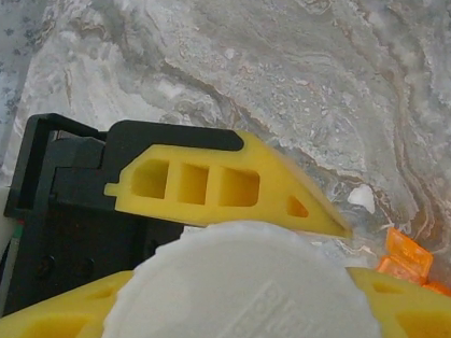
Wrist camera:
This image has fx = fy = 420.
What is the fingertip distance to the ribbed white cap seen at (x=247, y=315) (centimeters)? 3.8 centimeters
